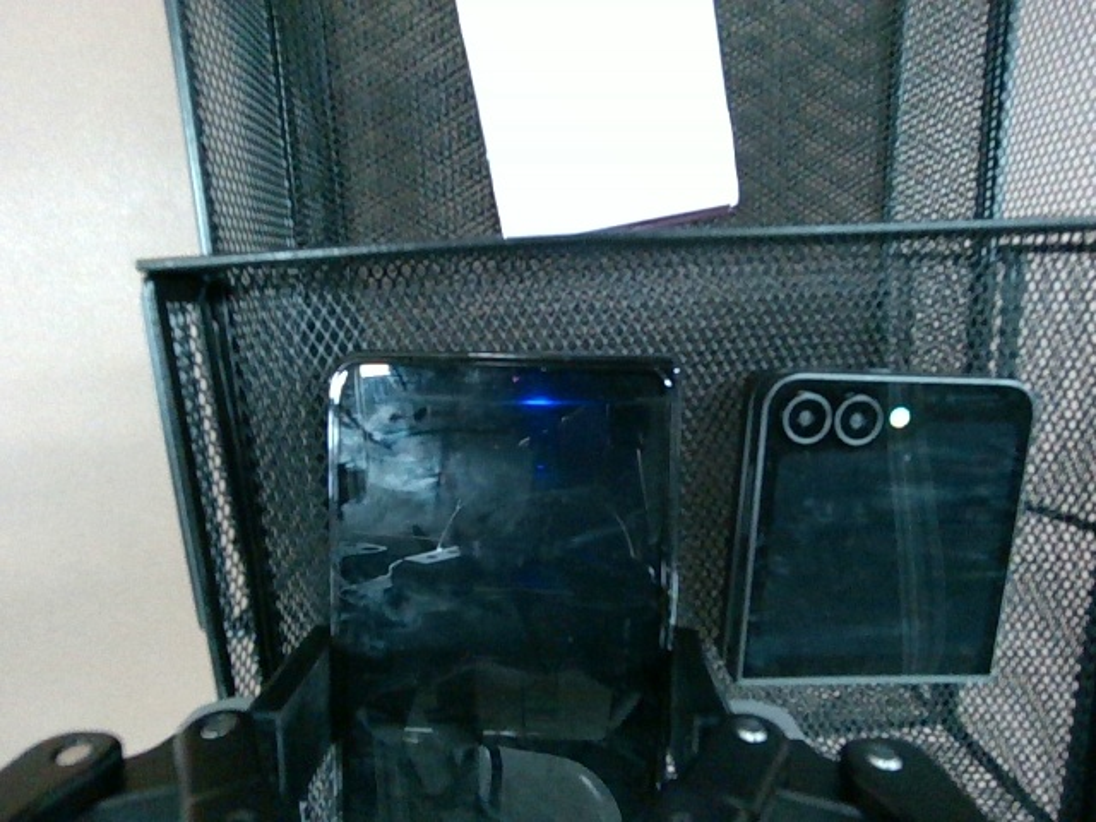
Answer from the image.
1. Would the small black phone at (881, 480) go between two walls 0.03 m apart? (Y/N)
N
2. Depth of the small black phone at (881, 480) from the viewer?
16.6 cm
